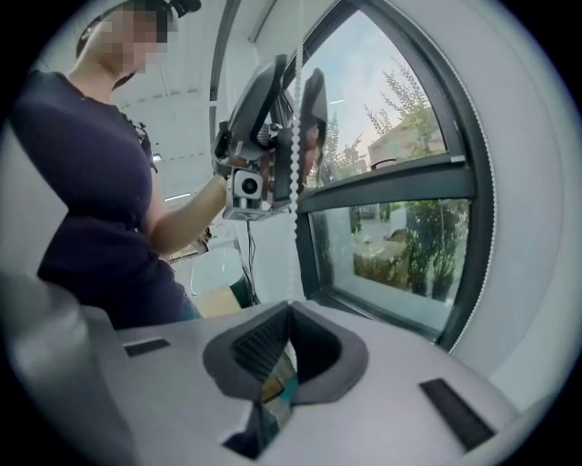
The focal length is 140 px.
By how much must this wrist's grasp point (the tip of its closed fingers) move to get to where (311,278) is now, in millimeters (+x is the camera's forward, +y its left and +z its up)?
(738, -128, -224)

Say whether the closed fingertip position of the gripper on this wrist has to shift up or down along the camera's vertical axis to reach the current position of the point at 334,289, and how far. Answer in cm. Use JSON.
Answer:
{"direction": "down", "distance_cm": 31.4}

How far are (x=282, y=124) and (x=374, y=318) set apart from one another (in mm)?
1118

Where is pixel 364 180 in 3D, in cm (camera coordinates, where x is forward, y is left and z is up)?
(37.3, -21.8, 16.4)

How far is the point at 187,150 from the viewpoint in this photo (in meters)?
2.234

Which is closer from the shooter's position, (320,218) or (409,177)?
(409,177)

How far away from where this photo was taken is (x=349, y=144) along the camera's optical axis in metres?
0.569

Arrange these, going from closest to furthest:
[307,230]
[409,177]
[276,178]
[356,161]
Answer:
[276,178], [409,177], [356,161], [307,230]

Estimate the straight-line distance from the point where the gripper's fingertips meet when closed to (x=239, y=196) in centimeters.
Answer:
11.2

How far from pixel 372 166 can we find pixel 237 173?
63.1cm

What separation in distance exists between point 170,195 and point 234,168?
218.26 inches

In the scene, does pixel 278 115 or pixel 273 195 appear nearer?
pixel 273 195

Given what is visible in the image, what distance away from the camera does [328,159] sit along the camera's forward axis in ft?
2.341

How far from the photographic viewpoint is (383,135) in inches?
16.84

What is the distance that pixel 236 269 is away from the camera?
1.377 metres

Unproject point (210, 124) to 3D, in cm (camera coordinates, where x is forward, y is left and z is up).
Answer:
(160.6, 127.7, 172.3)

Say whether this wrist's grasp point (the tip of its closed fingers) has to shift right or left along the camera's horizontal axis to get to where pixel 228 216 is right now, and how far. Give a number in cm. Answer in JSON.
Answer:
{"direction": "left", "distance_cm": 7.3}

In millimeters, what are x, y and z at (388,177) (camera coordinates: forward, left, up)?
(306, -257, 151)

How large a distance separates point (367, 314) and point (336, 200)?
571 mm

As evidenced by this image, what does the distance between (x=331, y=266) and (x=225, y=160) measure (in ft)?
2.978

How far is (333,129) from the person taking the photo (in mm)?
602

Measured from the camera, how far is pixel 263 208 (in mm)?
163

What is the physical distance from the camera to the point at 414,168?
242 millimetres

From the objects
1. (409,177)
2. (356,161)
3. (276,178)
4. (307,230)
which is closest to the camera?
(276,178)

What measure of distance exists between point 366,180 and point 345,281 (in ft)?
2.338

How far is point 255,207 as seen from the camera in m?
0.156

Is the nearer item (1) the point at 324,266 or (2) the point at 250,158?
(2) the point at 250,158
